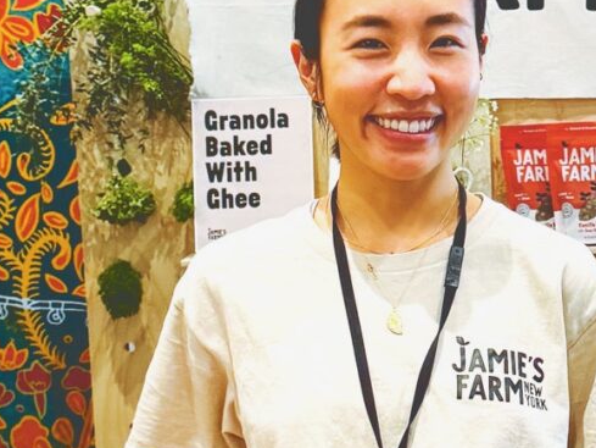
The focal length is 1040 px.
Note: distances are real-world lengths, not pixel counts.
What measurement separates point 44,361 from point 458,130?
194 cm

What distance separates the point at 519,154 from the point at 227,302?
1.43 metres

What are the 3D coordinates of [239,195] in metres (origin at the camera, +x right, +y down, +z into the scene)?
(-0.17, -0.08, 3.05)

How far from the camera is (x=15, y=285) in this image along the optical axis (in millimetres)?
3308

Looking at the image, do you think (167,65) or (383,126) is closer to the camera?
(383,126)

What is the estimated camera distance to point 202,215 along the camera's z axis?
10.1ft

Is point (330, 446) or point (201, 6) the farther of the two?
point (201, 6)

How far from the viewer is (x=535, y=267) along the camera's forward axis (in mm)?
1752

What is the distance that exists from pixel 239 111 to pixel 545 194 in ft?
3.01

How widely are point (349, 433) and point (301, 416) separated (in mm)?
82

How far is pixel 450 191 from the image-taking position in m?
1.83

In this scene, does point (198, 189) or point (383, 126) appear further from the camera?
point (198, 189)

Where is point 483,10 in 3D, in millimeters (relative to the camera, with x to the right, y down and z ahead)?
(341, -394, 1878)

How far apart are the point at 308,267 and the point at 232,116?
4.34 feet

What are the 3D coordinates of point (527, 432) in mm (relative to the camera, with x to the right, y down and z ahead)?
(374, 341, 1675)

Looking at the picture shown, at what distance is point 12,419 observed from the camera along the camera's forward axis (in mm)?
3337

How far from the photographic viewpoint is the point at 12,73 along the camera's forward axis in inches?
128

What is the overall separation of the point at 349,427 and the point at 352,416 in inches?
0.7

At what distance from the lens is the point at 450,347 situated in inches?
67.4

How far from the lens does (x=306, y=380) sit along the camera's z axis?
172 cm

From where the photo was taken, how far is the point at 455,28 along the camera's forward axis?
5.83 feet
